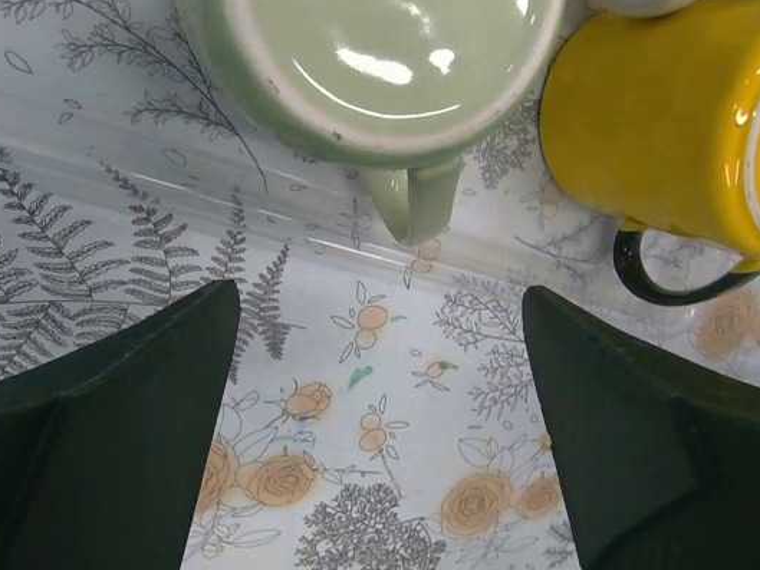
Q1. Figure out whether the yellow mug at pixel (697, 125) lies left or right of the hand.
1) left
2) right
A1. 2

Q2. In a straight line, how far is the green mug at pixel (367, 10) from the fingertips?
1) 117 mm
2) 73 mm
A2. 2

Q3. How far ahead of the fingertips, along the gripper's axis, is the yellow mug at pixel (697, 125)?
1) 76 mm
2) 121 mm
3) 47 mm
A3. 3

